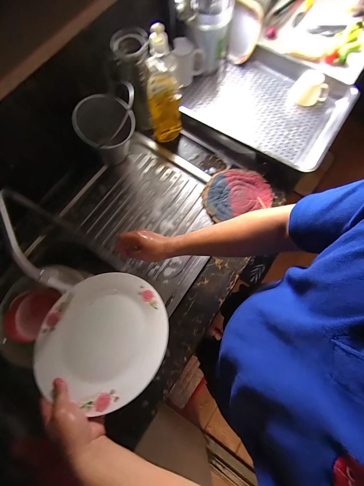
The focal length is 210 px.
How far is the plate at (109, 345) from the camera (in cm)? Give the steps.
Opposite edges: (101, 274), (101, 416)
Real size ≈ 27.5 cm
Size in pixels = 416 - 274 = 142 px
Distance = focal length × real size / size in pixels = 210 × 27.5 / 142 = 40.7 cm
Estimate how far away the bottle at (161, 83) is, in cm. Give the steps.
Opposite edges: (154, 24), (170, 141)
Real size ≈ 29.9 cm
Size in pixels = √((170 - 154)² + (141 - 24)²) = 118 px
Distance = focal length × real size / size in pixels = 210 × 29.9 / 118 = 53.2 cm
